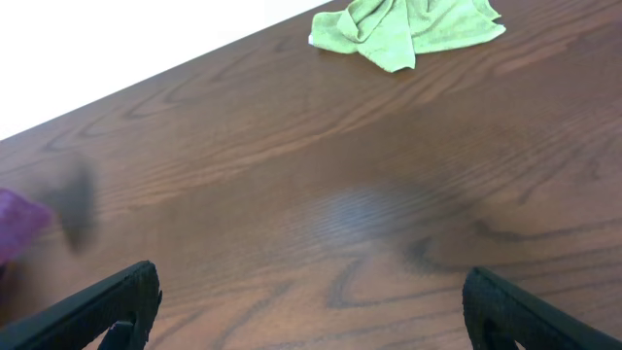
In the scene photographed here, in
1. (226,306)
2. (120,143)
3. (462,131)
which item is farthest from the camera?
(120,143)

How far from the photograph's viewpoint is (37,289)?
17.94 inches

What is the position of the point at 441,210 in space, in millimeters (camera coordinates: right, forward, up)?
(148, 349, -41)

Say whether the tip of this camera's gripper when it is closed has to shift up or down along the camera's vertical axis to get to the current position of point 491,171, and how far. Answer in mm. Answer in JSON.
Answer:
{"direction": "up", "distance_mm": 37}

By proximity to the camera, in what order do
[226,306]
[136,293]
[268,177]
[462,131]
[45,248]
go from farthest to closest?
[45,248]
[268,177]
[462,131]
[226,306]
[136,293]

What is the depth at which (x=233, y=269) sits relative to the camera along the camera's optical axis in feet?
1.25

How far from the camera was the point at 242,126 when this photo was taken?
516 mm

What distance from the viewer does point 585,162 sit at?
331 mm

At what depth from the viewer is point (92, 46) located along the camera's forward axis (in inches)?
25.09

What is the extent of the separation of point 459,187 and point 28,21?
2.614ft

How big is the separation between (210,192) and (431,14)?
434 millimetres

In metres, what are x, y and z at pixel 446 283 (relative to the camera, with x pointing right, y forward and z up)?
(0.136, 0.309, -0.108)

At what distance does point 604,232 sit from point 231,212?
0.41 m

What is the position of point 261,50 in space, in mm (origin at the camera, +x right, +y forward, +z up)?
(-91, 620, 244)

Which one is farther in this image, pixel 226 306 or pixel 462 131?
pixel 462 131

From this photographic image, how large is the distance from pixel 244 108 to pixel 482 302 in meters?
0.50

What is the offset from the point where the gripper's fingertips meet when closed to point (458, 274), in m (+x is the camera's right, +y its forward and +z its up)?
(0.148, 0.215, -0.065)

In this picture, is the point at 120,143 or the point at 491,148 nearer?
the point at 491,148

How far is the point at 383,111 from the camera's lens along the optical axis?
0.45 meters

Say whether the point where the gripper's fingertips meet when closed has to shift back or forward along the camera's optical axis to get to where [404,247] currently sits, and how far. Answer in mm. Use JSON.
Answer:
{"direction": "forward", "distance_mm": 244}

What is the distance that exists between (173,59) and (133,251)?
1.426 ft

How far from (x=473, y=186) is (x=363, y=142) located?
0.14 meters

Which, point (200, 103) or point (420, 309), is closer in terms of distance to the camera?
point (420, 309)

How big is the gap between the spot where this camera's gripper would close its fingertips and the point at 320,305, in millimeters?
259

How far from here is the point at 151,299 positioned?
0.09 metres

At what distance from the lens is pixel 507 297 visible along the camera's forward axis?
7.4 cm

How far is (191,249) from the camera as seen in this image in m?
0.42
